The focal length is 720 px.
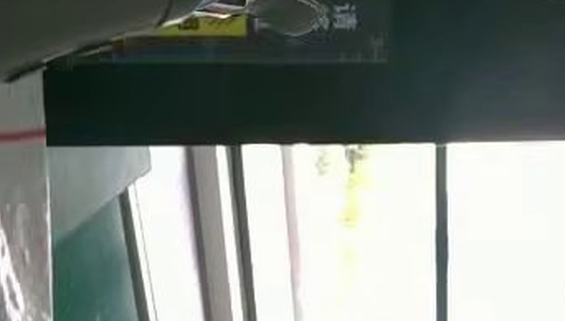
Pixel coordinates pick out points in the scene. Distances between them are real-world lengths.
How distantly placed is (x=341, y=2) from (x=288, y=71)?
0.173ft

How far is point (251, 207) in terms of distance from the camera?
3132 mm

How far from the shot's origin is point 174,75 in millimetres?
453

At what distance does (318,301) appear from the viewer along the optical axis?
3178 mm

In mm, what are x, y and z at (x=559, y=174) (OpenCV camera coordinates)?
(1084, 56, 2676)

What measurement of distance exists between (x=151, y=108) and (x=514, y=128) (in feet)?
0.734

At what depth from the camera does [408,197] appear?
291.0 cm

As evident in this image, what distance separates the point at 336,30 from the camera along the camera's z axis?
42.2 cm

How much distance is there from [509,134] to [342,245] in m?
2.673

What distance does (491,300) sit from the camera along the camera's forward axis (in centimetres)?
291.7

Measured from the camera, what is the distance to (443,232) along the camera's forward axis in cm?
288.6

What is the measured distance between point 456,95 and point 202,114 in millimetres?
157

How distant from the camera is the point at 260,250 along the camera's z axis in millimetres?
3187

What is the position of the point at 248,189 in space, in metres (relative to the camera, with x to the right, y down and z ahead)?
(-0.128, 0.123, 3.108)

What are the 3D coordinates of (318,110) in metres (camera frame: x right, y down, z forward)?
(0.023, -0.031, 0.440)

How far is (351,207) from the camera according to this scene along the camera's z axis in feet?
9.838
